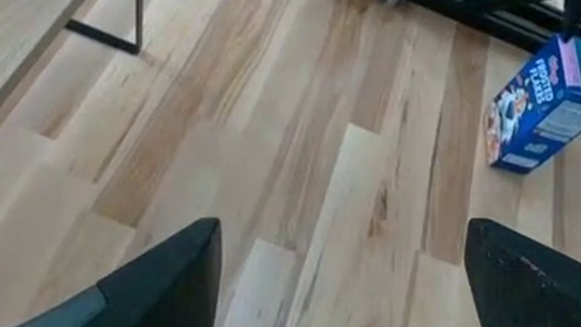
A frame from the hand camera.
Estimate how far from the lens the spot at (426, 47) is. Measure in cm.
59.3 cm.

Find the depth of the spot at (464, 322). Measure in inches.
17.5 in.

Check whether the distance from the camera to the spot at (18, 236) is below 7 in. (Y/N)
N.

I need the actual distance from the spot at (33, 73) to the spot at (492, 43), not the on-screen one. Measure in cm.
49.3 cm.

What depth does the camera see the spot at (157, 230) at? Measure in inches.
16.5 in.

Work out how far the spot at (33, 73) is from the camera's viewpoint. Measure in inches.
18.0 in.

